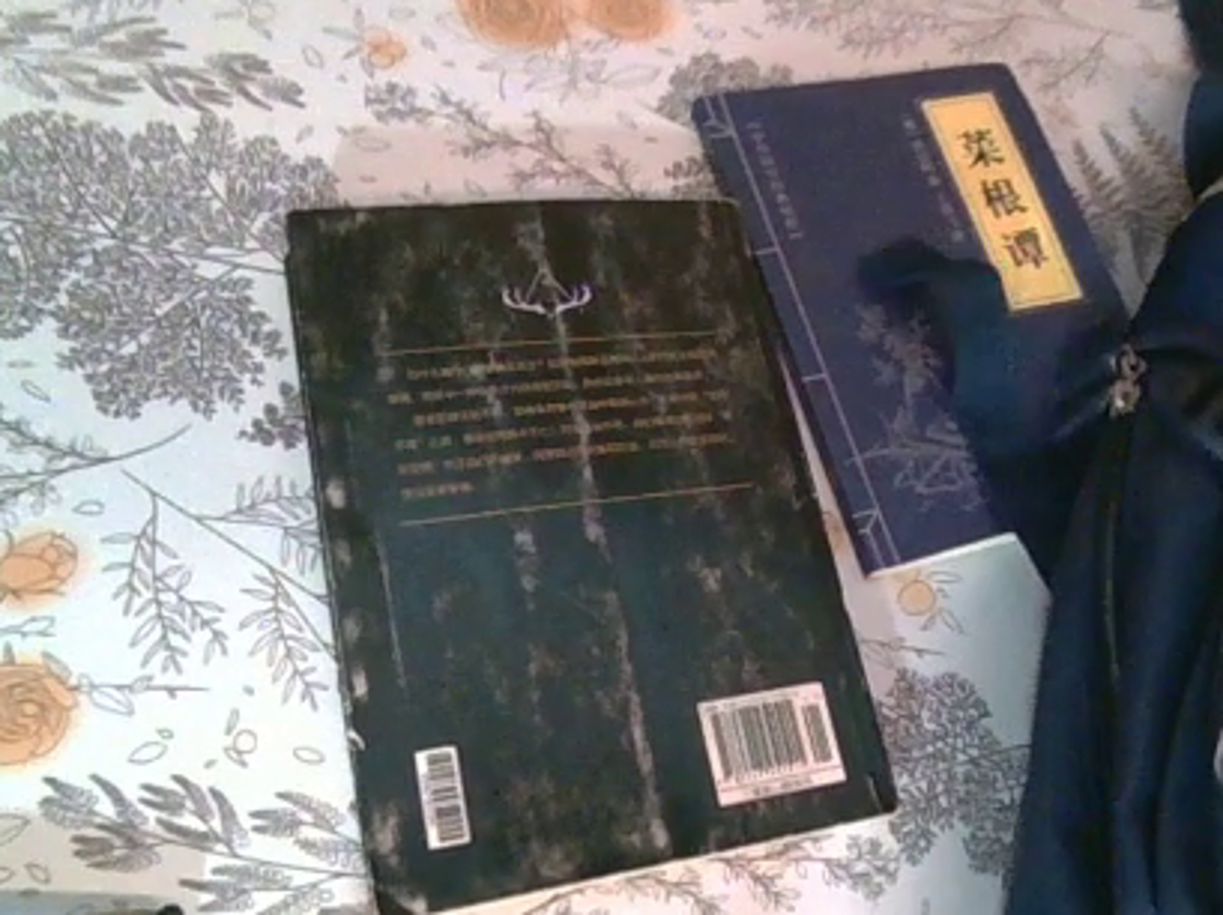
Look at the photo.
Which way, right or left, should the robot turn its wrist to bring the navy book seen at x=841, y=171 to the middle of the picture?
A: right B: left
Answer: A: right
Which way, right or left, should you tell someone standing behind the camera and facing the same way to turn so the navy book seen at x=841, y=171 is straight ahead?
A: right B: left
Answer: A: right
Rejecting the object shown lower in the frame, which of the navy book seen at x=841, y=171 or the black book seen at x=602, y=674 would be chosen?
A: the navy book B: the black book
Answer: A: the navy book
